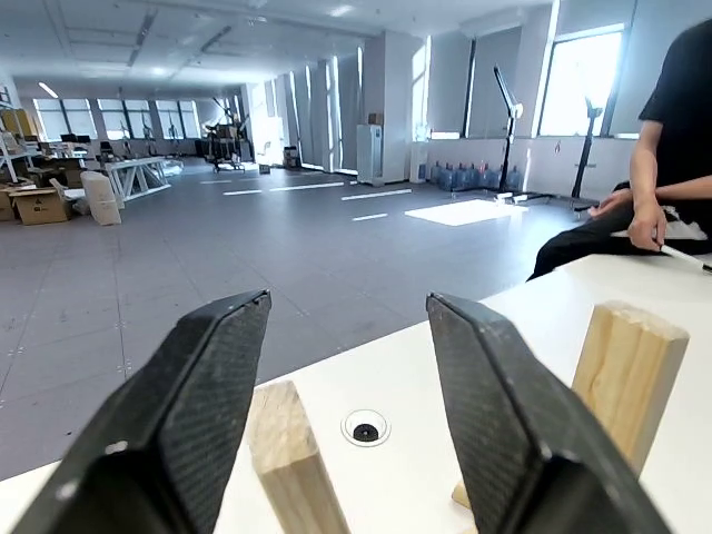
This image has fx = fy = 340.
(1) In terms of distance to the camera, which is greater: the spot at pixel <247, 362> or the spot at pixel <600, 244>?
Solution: I'd go with the spot at pixel <600, 244>.
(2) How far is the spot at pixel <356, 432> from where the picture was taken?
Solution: That's 39.7 cm.
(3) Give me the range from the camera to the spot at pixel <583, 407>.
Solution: The camera is 5.6 cm from the spot at pixel <583, 407>.
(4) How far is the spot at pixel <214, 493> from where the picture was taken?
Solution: That's 6.4 cm.
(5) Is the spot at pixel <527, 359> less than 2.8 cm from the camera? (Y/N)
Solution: N
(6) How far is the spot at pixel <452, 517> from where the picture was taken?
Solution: Maybe 30.9 cm.
